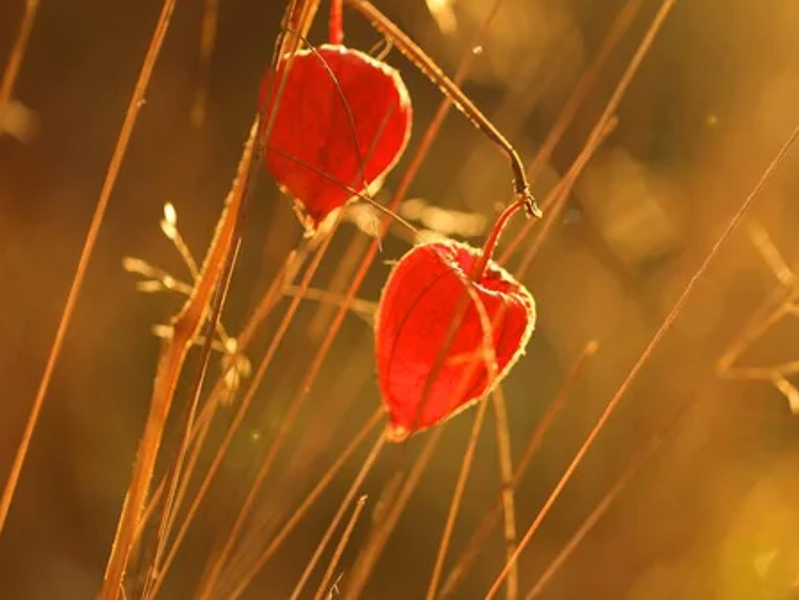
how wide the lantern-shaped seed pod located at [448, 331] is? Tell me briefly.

Probably around 35 mm.

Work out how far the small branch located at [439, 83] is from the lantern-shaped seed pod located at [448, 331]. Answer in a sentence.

The distance is about 60 mm.

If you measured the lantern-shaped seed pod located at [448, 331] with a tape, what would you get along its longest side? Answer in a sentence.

I'd say 63 mm.

